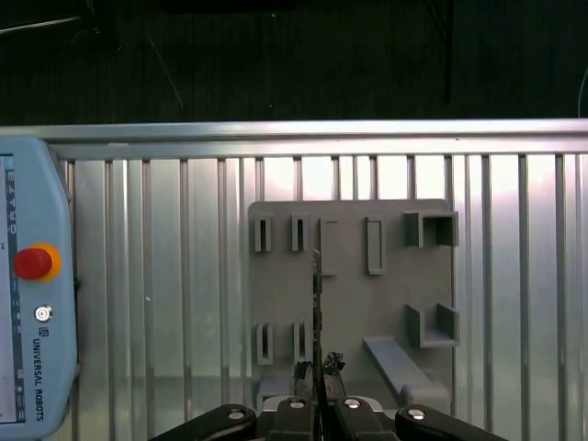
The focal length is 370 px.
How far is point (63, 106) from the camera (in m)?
1.149
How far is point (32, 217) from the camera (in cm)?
34.4
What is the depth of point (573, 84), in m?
1.156
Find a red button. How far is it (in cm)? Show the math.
Location: (33, 262)
Edge pixels: (32, 248), (32, 279)
Size in the image = 279 − 248 = 31 px
Actual size ≈ 2.9 cm
Depth = focal length × actual size ÷ size in the image = 370 × 2.9 ÷ 31 = 34.6 cm
